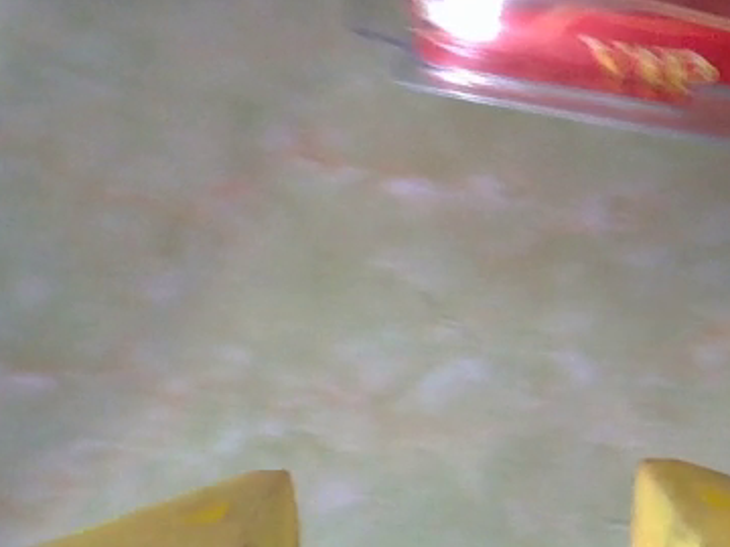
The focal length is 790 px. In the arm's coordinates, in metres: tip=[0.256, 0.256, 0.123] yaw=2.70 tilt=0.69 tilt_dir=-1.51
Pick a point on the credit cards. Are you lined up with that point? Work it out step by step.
Credit cards: at (576, 33)
Going straight down, the gripper lands at: (629, 403)
Gap right in the image ~ -0.003 m
Gap up in the image ~ 0.087 m
Image right, in the arm's axes = (cos(yaw), sin(yaw)) = (cos(2.70), sin(2.70)) = (-0.904, 0.427)
Image up, in the arm's axes = (-sin(yaw), cos(yaw)) = (-0.427, -0.904)
Move = gap right * image right + gap up * image up = -0.003 * (-0.904, 0.427) + 0.087 * (-0.427, -0.904) = (-0.034, -0.080) m
New position = tip + move = (0.256, 0.256) + (-0.034, -0.080) = (0.222, 0.176) m
Distance to move = sqrt((-0.034)**2 + (-0.080)**2) = 0.087 m
Lined up (within 0.02 m)? 0.087 >= 0.02, so no
